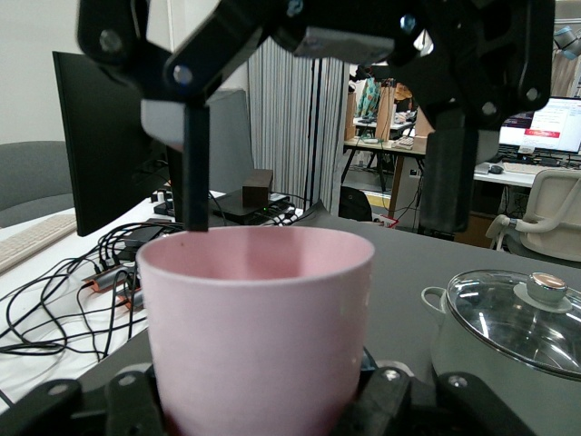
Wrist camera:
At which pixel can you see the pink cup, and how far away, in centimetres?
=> [259, 331], 7.8cm
